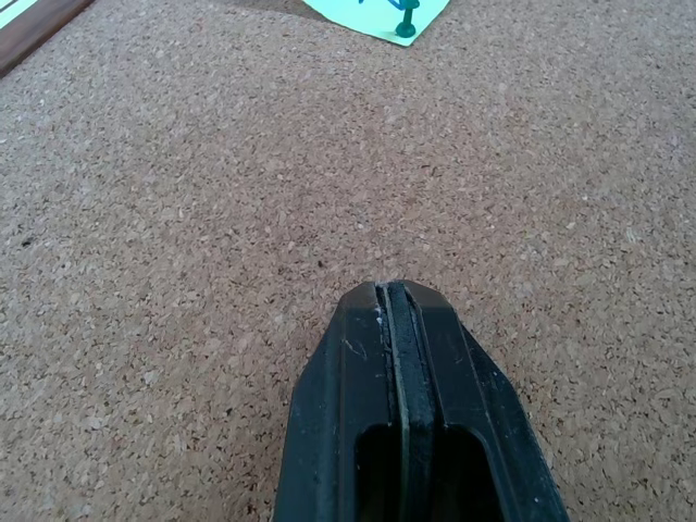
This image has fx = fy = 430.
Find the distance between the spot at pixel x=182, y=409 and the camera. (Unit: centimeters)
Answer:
roughly 9.8cm
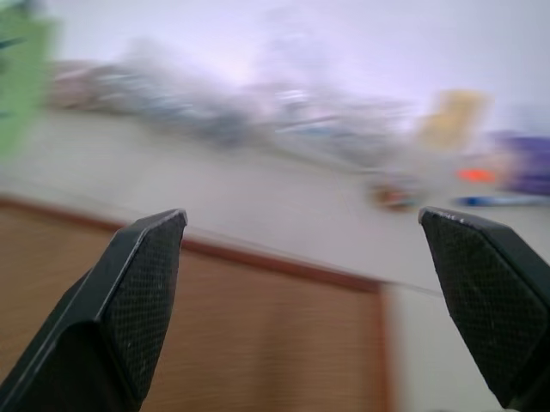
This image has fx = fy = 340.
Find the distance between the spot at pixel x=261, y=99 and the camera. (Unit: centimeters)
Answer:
roughly 50.3cm
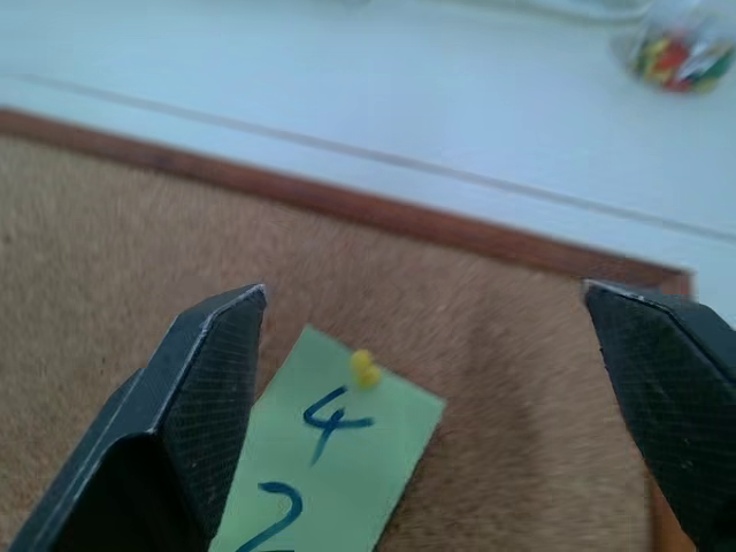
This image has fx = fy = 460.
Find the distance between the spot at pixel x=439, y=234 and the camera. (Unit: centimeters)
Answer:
roughly 19.0cm
